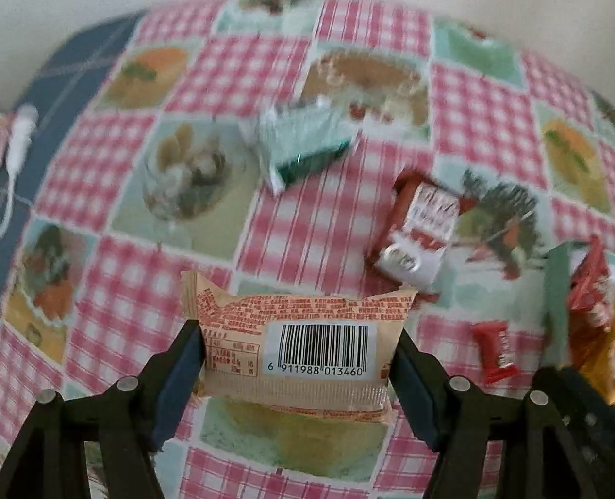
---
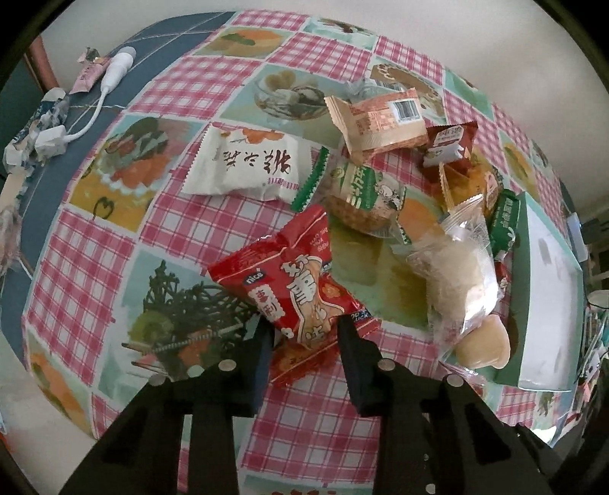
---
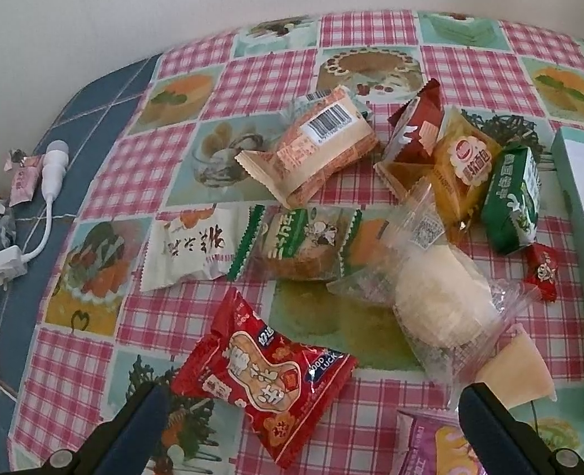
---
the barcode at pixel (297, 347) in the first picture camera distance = 99 millimeters.
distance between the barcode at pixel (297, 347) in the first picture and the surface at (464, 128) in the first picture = 234 millimeters.
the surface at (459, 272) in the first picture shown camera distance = 186 millimeters.
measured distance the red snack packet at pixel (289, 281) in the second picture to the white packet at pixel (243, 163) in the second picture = 91 millimeters.
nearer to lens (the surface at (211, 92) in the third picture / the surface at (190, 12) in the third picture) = The surface at (211, 92) in the third picture.
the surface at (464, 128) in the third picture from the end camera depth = 222 millimeters.
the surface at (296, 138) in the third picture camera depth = 236 millimeters.
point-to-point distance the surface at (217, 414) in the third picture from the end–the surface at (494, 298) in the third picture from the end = 201 millimeters.
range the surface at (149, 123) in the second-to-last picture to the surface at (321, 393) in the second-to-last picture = 280 millimeters.
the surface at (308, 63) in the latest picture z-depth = 375 millimeters.
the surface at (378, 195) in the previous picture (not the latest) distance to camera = 147 millimeters.
